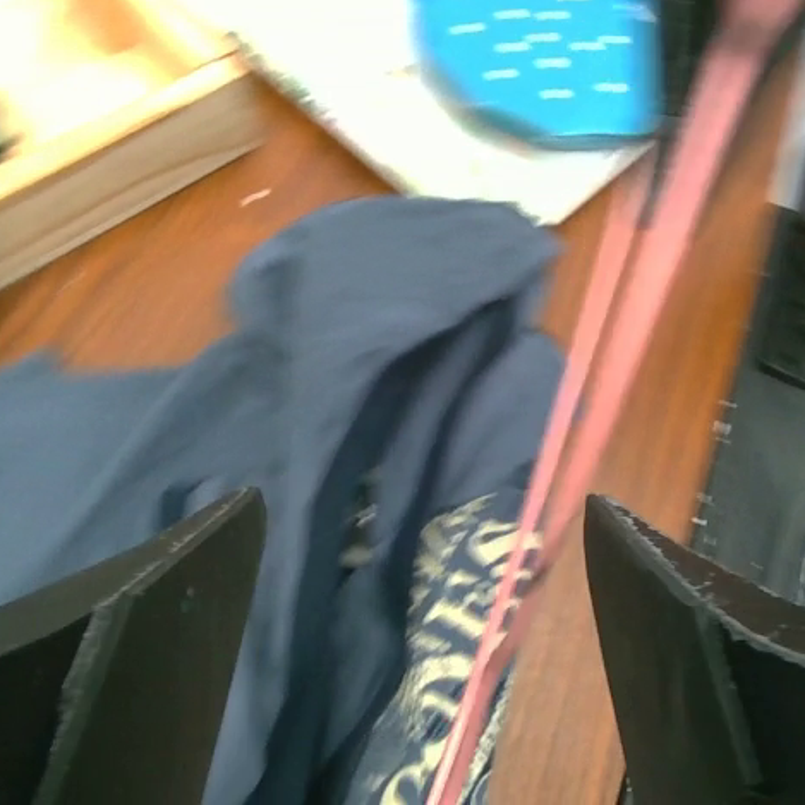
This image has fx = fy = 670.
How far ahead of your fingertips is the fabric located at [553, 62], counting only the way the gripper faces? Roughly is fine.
~371 mm

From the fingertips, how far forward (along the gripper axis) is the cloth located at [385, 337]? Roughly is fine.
~127 mm

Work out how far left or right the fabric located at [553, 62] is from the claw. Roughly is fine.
72 mm to the right

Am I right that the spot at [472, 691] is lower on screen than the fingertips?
yes

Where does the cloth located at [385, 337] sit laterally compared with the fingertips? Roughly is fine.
22 mm to the left

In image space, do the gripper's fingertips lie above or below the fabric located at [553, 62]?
below

